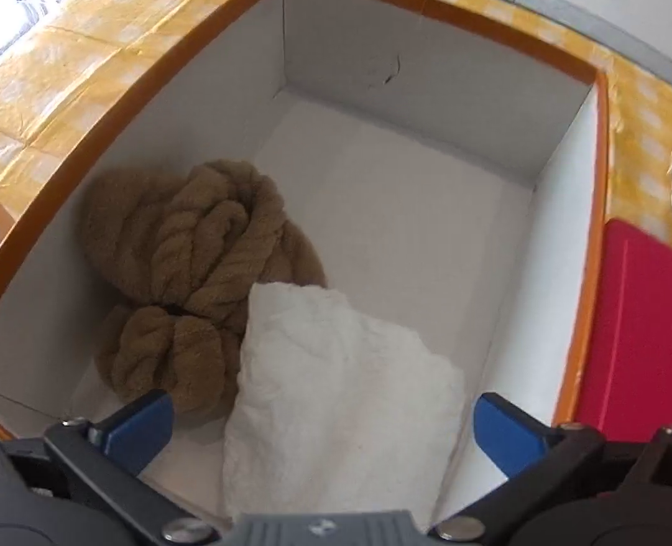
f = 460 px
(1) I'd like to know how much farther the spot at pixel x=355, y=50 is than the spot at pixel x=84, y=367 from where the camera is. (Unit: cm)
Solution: 6 cm, approximately.
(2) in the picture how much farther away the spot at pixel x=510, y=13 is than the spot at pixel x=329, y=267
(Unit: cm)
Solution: That's about 17 cm.
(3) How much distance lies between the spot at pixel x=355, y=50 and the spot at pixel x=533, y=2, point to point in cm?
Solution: ~139 cm
